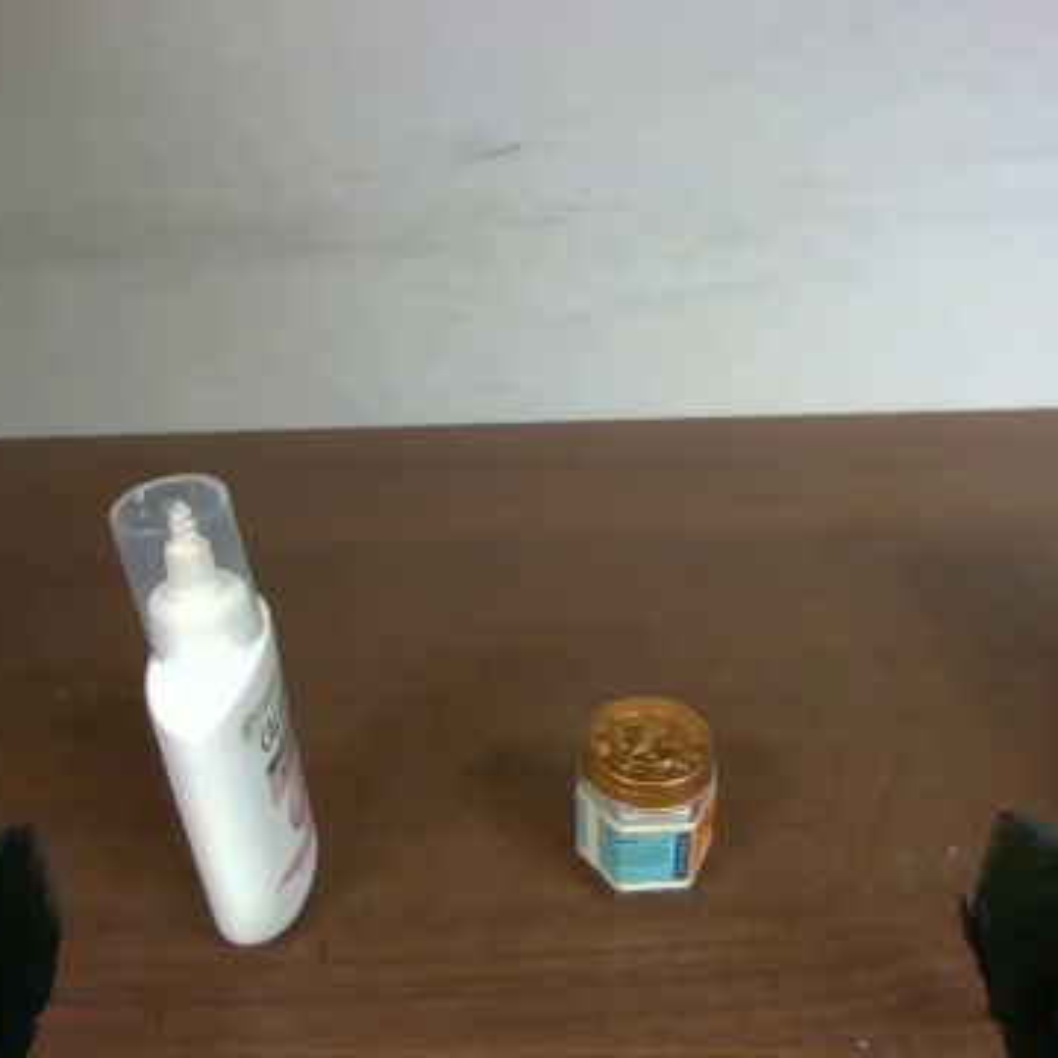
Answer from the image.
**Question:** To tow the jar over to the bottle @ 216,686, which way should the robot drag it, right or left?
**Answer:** Left

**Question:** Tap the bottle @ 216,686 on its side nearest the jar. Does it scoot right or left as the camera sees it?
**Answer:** Left

